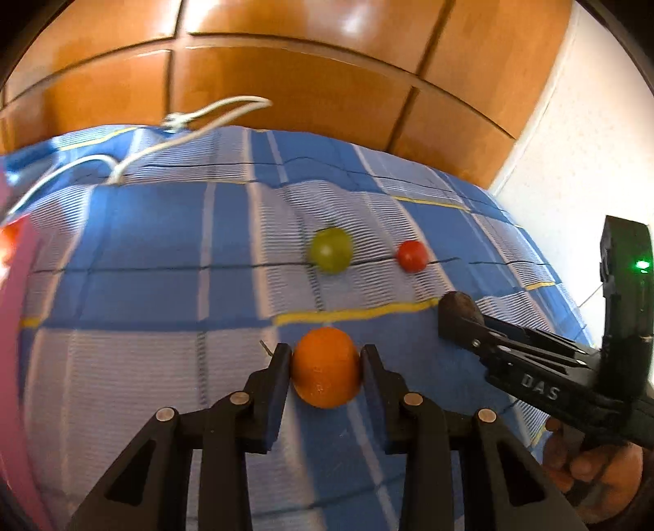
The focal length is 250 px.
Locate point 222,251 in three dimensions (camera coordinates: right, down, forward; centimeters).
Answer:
(-7.4, -2.4, 17.1)

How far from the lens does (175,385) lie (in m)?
0.107

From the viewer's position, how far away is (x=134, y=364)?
0.343 feet

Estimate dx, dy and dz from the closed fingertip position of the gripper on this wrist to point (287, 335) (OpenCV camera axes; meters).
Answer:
(-0.022, -0.004, 0.016)

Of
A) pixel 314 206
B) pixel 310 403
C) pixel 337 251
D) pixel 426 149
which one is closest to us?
pixel 310 403

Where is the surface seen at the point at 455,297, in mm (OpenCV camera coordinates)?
(99, 10, 171)

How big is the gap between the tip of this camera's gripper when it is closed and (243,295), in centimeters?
6.4

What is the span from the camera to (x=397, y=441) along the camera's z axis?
0.205ft

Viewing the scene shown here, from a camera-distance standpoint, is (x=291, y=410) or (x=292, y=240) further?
(x=292, y=240)

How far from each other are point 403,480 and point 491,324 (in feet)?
0.445

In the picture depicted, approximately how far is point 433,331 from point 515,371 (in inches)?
3.59

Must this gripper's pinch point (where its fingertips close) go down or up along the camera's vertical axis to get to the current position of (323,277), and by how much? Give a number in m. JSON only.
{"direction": "up", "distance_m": 0.040}

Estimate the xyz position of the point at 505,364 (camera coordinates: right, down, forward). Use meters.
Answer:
(0.085, 0.038, 0.091)

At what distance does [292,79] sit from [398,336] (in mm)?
367

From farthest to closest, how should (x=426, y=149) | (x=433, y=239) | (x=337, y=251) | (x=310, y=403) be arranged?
(x=426, y=149) > (x=433, y=239) > (x=337, y=251) > (x=310, y=403)

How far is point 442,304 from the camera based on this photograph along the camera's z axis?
17.2 centimetres

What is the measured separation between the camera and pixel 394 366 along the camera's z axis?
150 mm

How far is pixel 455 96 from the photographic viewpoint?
334 mm

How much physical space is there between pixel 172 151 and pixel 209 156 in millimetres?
51

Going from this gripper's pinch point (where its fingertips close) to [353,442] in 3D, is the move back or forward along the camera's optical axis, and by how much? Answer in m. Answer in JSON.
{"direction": "back", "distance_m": 0.018}

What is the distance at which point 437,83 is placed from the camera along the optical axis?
30.9 cm

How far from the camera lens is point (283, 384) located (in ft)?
0.318

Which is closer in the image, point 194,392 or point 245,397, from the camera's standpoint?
point 245,397

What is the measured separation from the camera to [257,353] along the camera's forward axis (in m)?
0.134

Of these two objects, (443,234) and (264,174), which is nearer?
(264,174)

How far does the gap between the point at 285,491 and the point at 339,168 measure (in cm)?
32.0

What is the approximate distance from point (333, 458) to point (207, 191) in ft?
0.727
